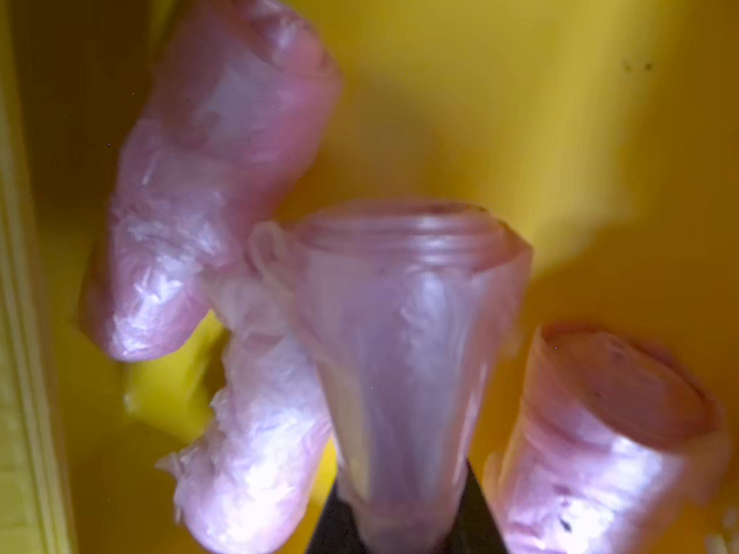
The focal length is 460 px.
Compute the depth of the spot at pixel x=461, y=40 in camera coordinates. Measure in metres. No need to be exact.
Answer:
Looks like 0.10m.
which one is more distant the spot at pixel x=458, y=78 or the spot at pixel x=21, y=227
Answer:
That would be the spot at pixel x=458, y=78.
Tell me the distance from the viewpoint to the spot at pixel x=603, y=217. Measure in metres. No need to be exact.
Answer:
0.11m from the camera.
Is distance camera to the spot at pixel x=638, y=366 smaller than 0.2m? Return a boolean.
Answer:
true
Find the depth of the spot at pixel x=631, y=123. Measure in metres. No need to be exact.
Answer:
Estimated at 0.10m.
